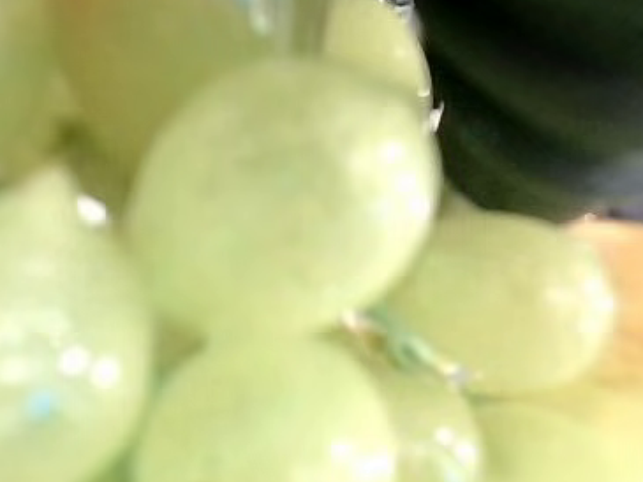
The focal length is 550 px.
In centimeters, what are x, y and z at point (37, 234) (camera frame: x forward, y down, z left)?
(5.8, -0.1, 3.1)

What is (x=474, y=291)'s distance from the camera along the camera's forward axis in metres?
0.08

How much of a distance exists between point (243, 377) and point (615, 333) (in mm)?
56

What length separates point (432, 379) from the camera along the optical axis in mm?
82

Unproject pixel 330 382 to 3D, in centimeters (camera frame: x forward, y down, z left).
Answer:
(6.9, 1.7, -0.1)

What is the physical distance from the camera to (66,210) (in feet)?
0.20

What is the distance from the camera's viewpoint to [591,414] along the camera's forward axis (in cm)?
8.4

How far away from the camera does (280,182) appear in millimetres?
63

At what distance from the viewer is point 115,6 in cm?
5.5

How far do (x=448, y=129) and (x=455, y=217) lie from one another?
0.54 inches

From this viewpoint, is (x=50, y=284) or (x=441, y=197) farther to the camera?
(x=441, y=197)

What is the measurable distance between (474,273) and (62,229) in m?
0.05

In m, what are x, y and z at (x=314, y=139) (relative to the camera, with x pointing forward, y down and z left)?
(0.062, -0.012, 0.001)

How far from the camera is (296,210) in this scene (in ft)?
0.21

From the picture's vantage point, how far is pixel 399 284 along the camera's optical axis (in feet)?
0.26

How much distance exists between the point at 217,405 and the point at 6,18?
0.05 metres

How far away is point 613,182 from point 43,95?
6.7cm

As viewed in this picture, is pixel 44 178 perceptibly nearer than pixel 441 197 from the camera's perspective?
Yes

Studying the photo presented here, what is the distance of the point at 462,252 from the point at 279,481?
0.04m

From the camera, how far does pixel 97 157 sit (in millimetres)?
63
